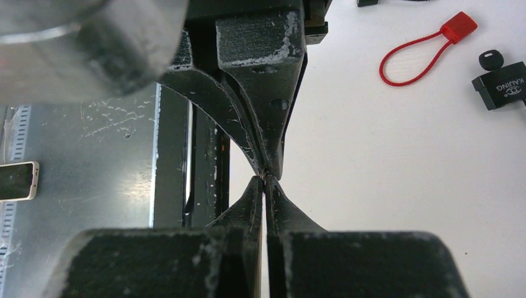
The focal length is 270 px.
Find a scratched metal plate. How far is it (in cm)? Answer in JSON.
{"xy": [90, 145], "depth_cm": 53.7}
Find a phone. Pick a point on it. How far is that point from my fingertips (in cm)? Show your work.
Where the fingertips would meet: at (263, 181), depth ≈ 14.9 cm
Phone: at (18, 174), depth ≈ 56.1 cm
Ahead = object depth - fingertip depth = 56.1 - 14.9 = 41.2 cm
Right of the fingertips ≈ -52.3 cm
Down from the fingertips ≈ 3.5 cm
Straight-line distance = √(ahead² + right² + down²) = √(41.2² + (-52.3)² + 3.5²) = 66.7 cm
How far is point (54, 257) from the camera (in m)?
0.51
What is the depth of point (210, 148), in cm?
46.8
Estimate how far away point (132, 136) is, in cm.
51.3
